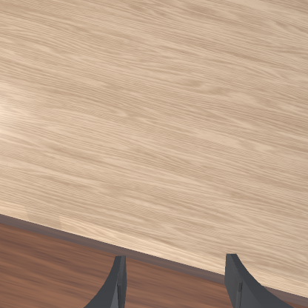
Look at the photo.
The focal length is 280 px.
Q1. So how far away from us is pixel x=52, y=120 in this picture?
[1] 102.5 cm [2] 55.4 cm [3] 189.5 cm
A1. [1] 102.5 cm

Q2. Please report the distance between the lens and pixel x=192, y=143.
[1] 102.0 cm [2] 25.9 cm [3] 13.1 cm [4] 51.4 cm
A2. [1] 102.0 cm

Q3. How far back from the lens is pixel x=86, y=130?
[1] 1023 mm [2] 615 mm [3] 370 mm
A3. [1] 1023 mm

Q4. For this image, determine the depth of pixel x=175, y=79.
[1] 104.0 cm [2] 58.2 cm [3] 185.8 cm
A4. [1] 104.0 cm

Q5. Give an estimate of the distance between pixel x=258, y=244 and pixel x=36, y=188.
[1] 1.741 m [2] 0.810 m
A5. [2] 0.810 m

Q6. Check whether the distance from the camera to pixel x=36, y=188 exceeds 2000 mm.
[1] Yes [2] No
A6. [2] No

